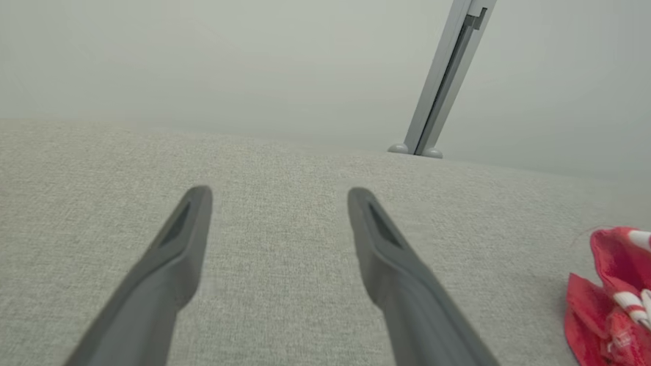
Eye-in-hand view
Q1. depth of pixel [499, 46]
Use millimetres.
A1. 634 mm

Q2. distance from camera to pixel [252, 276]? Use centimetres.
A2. 21.5 cm

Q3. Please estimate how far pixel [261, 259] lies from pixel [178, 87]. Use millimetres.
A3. 514 mm

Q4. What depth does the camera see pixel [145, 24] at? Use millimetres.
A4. 568 mm

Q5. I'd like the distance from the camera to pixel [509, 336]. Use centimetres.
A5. 21.7 cm

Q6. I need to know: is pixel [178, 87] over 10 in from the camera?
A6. yes

